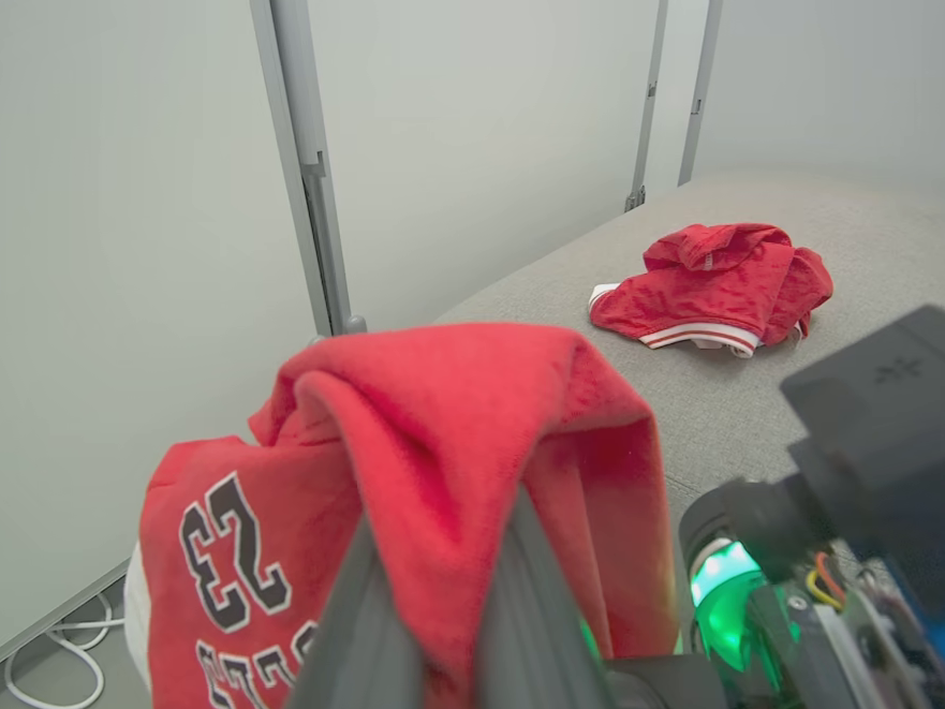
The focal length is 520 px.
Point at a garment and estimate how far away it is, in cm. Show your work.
Position in the image: (729, 291)
Opposite edges: (706, 346), (718, 226)
Size in pixels = √((718 − 706)² + (346 − 226)²) = 121 px
Real size ≈ 10.5 cm
Distance from the camera = focal length × real size / size in pixels = 520 × 10.5 / 121 = 45.1 cm
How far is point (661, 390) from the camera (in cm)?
46.6
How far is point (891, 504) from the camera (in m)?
0.069
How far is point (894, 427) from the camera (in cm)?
7.2
